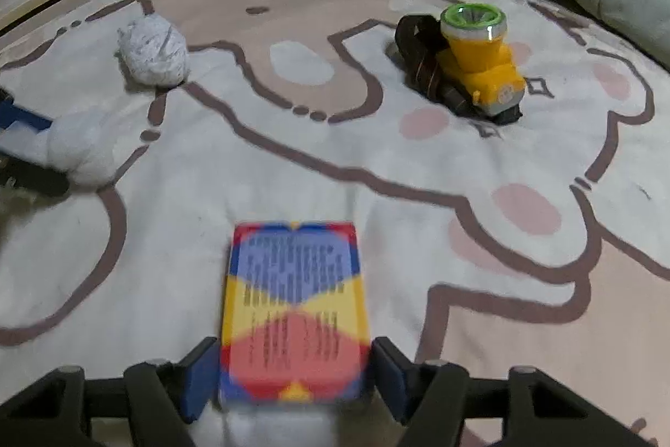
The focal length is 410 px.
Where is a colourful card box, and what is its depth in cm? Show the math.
Pixel: (295, 337)
Edges: (224, 313), (365, 312)
Span in the image = sqrt((365 - 224)**2 + (313 - 312)**2) = 141 px
True span ~ 5.4 cm
Distance = focal length * true span / span in the image = 410 * 5.4 / 141 = 15.7 cm
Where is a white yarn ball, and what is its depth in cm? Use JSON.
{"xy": [152, 43], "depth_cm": 25.2}
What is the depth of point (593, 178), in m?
0.24
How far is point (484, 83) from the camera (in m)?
0.26
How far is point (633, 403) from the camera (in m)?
0.15
